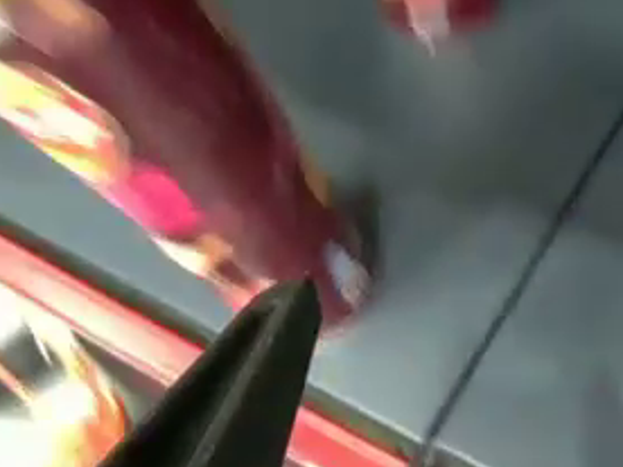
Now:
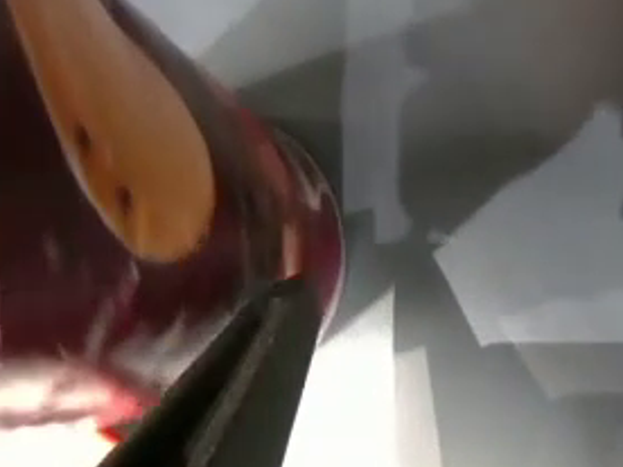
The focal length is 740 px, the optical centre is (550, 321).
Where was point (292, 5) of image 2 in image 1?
[299, 137]
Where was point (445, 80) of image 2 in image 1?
[375, 160]
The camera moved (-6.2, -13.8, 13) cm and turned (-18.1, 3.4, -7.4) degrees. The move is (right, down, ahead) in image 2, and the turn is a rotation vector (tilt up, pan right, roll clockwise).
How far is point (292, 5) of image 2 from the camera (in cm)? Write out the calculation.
In image 1: (299, 137)
Lens distortion: small
Corrected for the turn = (299, 137) rotated by (18.1, -3.4, 7.4) degrees = (253, -193)
Parallax in y = -193 − 5 = -198 px
Pixels from centre = -193 − 321 = -514 px
Depth = (focal length × move down − pixels from centre × move ahead) / parallax = (740 × (-13.8) − (-514) × 13) / (-198) = (-10212 − (-6682)) / (-198) = -3530 / (-198) = 17.8 cm
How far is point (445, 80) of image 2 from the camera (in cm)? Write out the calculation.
In image 1: (375, 160)
Lens distortion: small
Corrected for the turn = (375, 160) rotated by (18.1, -3.4, 7.4) degrees = (342, -147)
Parallax in y = -147 − 80 = -227 px
Pixels from centre = -147 − 321 = -468 px
Depth = (focal length × move down − pixels from centre × move ahead) / parallax = (740 × (-13.8) − (-468) × 13) / (-227) = (-10212 − (-6084)) / (-227) = -4128 / (-227) = 18.2 cm
